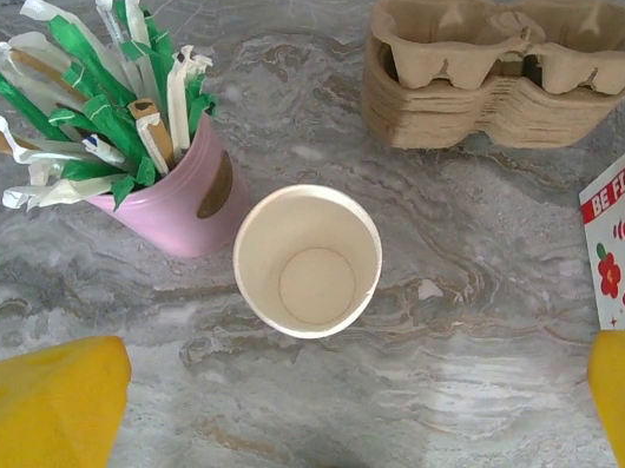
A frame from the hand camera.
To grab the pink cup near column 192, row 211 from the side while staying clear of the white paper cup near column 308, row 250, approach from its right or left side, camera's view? left
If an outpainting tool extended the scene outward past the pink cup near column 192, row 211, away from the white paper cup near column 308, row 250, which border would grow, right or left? left
